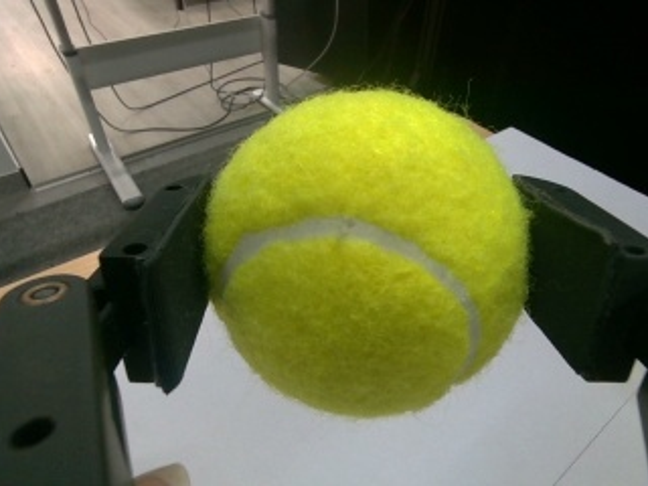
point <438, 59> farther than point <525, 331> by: 1.121 meters
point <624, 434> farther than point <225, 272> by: 0.207 meters
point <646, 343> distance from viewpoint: 0.076 meters
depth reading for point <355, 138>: 0.080 meters
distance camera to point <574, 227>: 0.085 meters
